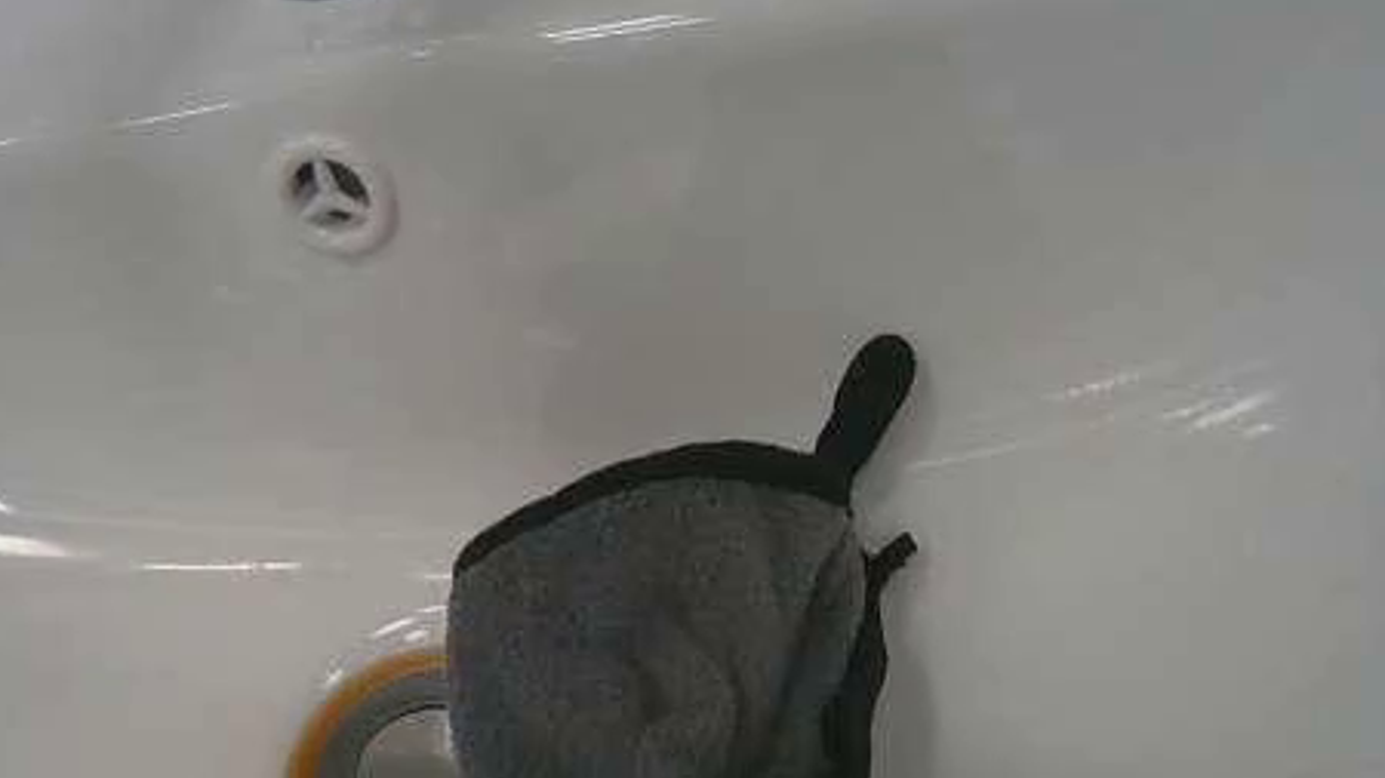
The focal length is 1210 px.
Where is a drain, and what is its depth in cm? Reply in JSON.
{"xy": [337, 195], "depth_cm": 26.5}
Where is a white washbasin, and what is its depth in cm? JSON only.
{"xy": [1198, 127], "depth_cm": 21.1}
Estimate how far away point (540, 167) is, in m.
0.252
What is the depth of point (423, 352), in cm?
28.8
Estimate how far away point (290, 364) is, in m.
0.298
